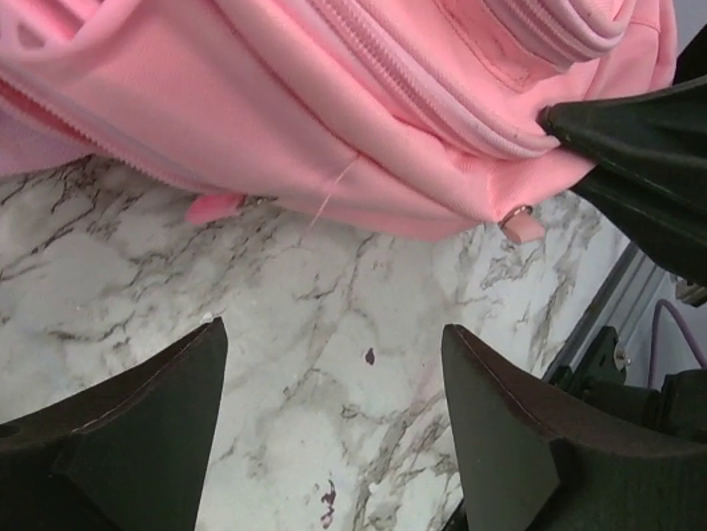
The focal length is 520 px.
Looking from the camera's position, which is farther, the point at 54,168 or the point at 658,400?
the point at 658,400

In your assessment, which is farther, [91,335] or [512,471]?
[91,335]

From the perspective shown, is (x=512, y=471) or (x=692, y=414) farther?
(x=692, y=414)

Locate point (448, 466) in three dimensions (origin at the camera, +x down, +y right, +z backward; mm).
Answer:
(137, 65, -353)

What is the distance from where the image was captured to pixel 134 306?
212 millimetres

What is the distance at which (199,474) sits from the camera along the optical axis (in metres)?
0.123

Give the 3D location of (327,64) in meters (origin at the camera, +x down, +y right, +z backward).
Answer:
(-0.047, -0.006, -0.124)

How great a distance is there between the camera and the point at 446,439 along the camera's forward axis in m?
0.351

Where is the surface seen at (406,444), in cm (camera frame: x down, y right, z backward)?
(11.1, 3.3, -32.3)

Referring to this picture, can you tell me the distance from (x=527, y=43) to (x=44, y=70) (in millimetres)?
123

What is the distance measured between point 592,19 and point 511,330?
0.304m

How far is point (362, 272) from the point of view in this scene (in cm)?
30.0

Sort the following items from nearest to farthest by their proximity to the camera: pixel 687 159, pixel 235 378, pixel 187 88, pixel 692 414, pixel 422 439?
pixel 187 88 → pixel 687 159 → pixel 235 378 → pixel 422 439 → pixel 692 414

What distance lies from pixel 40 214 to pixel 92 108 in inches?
3.30

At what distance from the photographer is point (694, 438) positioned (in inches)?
14.99

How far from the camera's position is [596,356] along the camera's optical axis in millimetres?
505

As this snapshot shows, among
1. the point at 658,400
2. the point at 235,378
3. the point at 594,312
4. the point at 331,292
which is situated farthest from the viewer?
the point at 594,312

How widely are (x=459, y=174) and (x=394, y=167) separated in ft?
0.070

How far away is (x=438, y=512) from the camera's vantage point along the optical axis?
0.344 metres

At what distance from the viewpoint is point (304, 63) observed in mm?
122

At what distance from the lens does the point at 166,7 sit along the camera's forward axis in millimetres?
116

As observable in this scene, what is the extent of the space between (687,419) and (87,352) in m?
0.413

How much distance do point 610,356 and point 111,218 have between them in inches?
19.42
